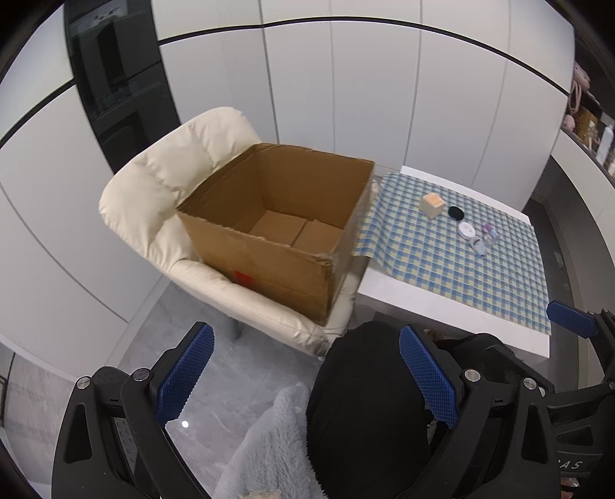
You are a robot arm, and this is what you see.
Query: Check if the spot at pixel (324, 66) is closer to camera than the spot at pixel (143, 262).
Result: No.
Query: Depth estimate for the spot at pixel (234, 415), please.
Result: 0.708 m.
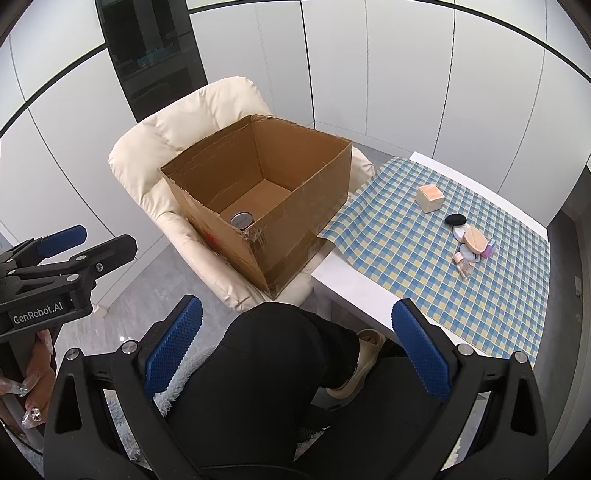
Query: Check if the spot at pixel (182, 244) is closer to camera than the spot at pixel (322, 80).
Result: Yes.
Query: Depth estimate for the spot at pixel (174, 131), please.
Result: 0.555 m.
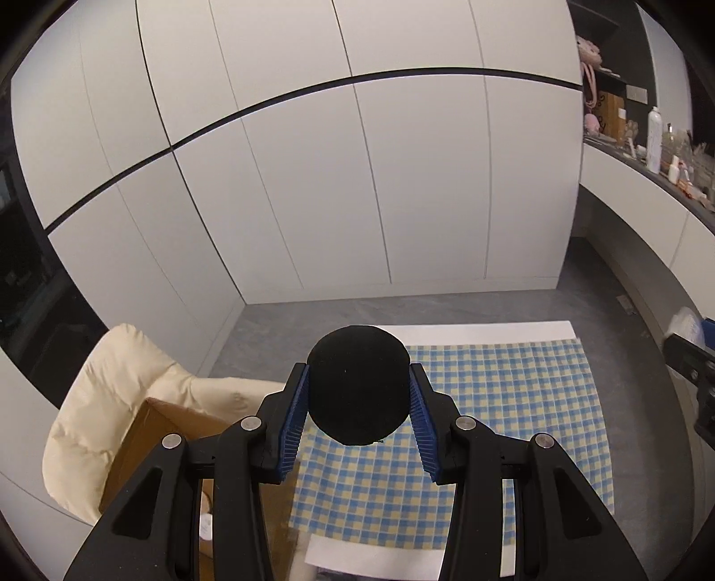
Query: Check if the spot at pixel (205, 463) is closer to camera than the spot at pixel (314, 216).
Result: Yes.
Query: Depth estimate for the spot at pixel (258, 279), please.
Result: 1.526 m.
